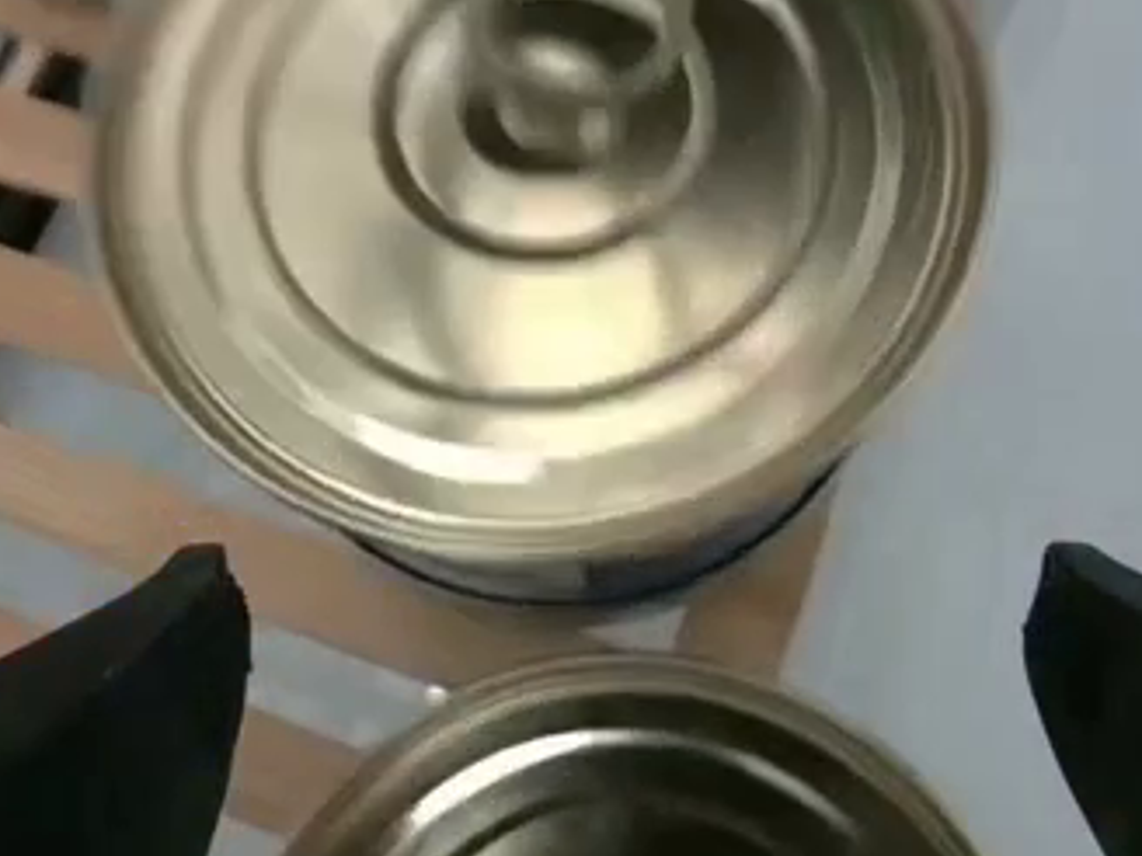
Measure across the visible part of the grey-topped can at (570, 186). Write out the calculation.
True size: about 8.7 cm
Edges: (99, 186), (987, 186)
Size in pixels = 987 - 99 = 888 px
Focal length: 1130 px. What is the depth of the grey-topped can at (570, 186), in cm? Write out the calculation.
Distance = focal length * true size / size in pixels = 1130 * 8.7 / 888 = 11.1 cm
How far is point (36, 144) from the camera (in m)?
0.202
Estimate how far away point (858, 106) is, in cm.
11.1
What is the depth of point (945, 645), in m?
0.327
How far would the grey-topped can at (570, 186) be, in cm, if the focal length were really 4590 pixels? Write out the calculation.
Distance = focal length * true size / size in pixels = 4590 * 8.7 / 888 = 45.0 cm
